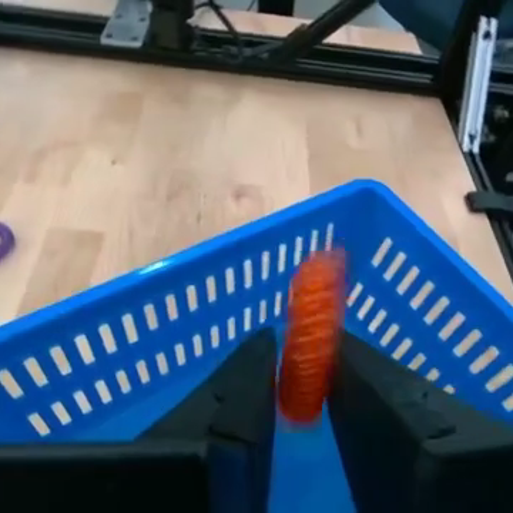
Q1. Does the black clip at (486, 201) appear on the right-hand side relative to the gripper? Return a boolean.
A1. true

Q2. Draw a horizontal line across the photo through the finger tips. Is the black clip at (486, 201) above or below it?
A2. above

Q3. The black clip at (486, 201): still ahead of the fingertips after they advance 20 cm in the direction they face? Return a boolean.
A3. true

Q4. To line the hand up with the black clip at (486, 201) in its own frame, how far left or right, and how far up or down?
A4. right by 22.6 cm / down by 4.9 cm

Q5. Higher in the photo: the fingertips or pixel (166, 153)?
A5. pixel (166, 153)

